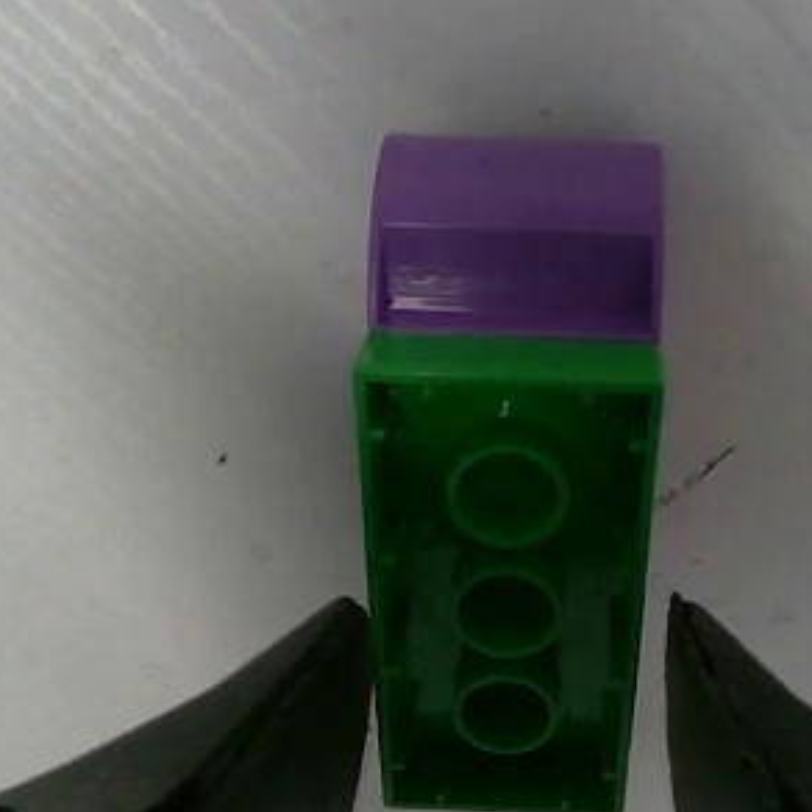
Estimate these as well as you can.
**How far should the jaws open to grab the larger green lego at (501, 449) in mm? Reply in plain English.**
Something like 31 mm.

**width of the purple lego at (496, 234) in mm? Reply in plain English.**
Around 31 mm across.

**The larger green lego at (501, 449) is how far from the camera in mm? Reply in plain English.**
Depth: 113 mm.

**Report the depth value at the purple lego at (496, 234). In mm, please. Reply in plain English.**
115 mm from the camera.

